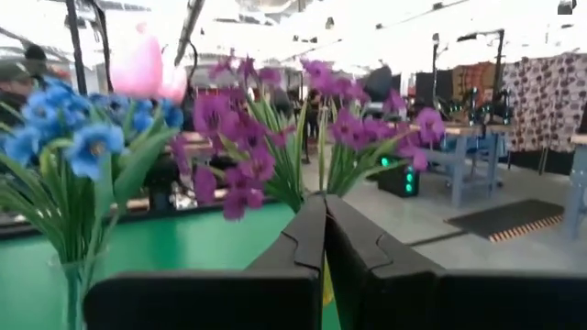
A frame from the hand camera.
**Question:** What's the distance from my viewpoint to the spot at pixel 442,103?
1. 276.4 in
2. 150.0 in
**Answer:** 2.

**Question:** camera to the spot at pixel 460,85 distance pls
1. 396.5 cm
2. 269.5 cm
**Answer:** 1.

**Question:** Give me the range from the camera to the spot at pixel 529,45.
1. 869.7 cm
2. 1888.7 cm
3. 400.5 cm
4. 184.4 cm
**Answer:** 3.

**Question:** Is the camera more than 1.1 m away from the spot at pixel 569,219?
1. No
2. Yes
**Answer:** 2.

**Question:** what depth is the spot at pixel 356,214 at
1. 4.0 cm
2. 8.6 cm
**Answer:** 2.

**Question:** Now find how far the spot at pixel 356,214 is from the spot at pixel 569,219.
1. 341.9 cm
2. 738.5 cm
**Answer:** 1.

